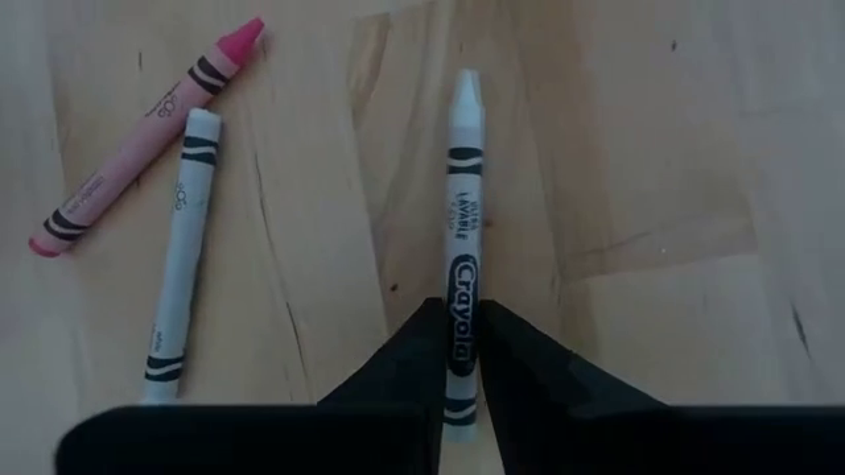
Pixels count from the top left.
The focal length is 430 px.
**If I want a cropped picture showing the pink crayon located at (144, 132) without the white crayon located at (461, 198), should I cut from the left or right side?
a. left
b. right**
b. right

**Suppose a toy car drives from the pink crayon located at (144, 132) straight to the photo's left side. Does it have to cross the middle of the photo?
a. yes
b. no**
b. no

